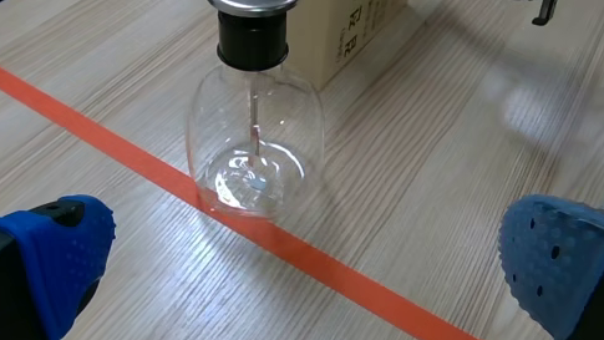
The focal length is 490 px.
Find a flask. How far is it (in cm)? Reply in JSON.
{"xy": [255, 117], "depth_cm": 29.4}
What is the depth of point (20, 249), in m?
0.08
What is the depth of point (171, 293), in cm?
31.3
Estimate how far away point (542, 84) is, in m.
0.43
